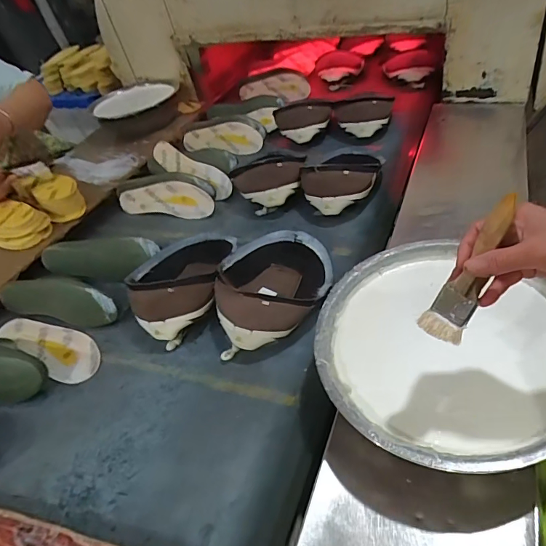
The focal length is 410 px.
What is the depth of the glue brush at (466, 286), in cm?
36.8
